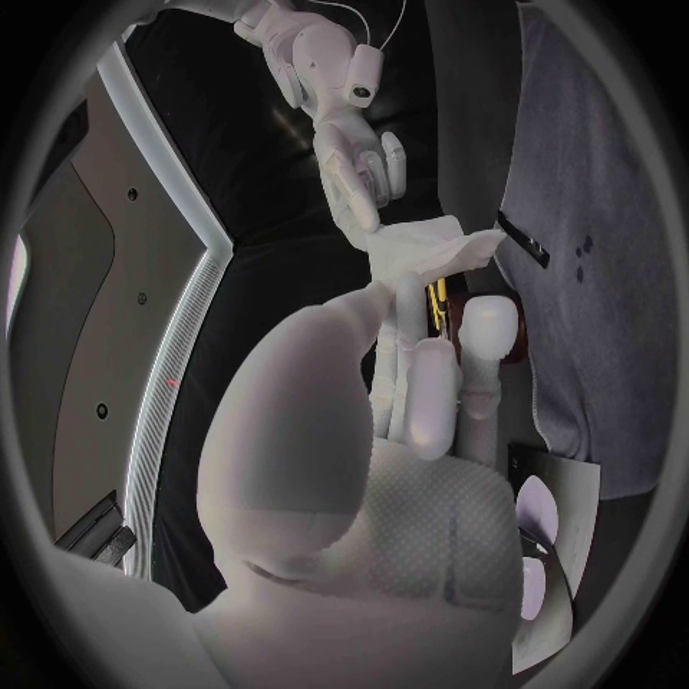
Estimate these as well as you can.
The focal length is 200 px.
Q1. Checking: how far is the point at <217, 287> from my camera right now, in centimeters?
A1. approximately 114.2 cm

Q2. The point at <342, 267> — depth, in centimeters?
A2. approximately 89.8 cm

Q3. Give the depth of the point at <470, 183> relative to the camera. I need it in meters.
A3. approximately 0.293 m

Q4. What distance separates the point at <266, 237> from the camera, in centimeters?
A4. approximately 111.8 cm

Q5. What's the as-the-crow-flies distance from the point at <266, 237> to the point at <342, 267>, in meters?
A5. approximately 0.599 m

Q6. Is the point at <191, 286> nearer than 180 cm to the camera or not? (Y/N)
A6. Y

